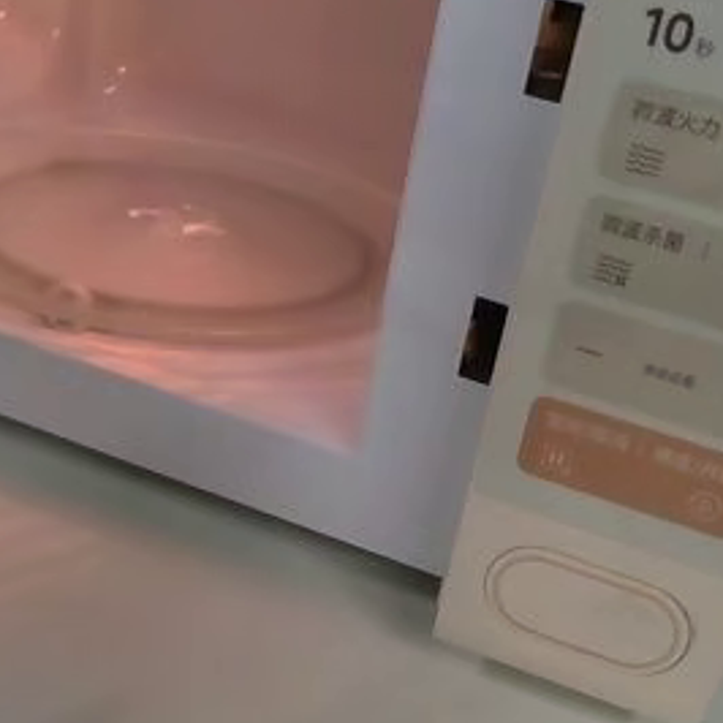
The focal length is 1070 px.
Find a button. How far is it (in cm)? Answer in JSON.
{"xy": [585, 610], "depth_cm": 29.6}
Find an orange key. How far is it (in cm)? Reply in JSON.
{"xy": [640, 474], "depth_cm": 27.4}
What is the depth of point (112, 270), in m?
0.408
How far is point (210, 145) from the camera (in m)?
0.566
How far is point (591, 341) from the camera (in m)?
0.264
